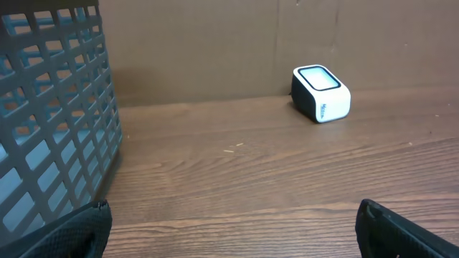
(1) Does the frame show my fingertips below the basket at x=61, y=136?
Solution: Yes.
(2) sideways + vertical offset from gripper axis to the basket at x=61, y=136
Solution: Left by 16.9 centimeters, down by 3.5 centimeters.
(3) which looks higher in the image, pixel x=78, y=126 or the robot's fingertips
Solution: Pixel x=78, y=126.
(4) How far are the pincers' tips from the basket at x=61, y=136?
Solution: 21.8 centimeters.
